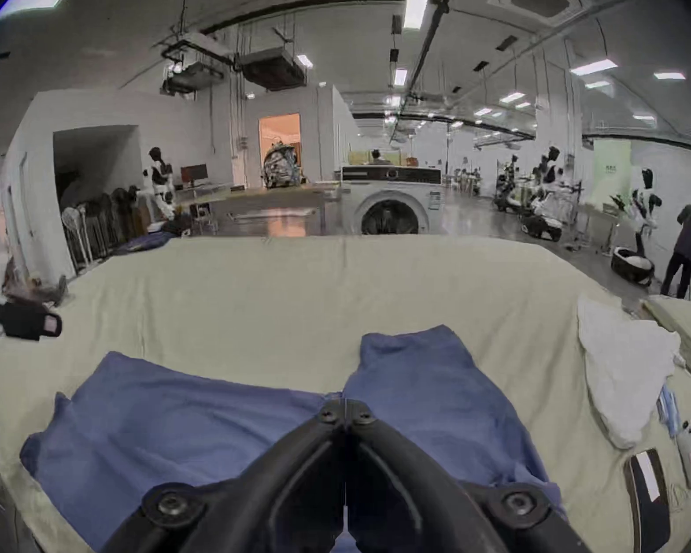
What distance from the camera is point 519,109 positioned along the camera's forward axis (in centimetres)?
539.4

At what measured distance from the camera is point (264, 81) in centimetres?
442.8

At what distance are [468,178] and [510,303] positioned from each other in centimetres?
740.8

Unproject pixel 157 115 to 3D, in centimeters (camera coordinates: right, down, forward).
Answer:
(-388.9, -342.6, 352.8)

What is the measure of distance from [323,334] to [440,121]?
7742 millimetres

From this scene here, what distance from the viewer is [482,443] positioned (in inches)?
8.18

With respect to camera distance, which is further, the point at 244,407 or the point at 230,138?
the point at 230,138

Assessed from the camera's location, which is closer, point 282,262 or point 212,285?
point 212,285

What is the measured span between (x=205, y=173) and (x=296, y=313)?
19.630ft

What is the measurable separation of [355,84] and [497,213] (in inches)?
217.93

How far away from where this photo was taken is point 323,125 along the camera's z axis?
18.059ft

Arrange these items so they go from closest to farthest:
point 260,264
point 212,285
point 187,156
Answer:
point 212,285 → point 260,264 → point 187,156

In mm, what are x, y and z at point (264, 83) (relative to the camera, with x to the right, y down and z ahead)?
(-1843, -4510, 4510)

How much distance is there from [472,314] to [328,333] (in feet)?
0.889

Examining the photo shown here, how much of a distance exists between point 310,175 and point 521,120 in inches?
265.53

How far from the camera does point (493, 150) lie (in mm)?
5866

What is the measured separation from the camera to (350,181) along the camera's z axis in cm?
137.9

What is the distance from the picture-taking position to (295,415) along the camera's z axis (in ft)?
0.867

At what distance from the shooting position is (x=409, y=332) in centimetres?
40.0

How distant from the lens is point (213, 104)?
4675 millimetres

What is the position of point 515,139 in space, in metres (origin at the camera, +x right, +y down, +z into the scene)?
(4.857, -4.037, 5.442)

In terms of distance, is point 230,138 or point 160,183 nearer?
point 160,183

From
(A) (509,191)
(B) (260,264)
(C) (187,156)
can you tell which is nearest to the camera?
(B) (260,264)
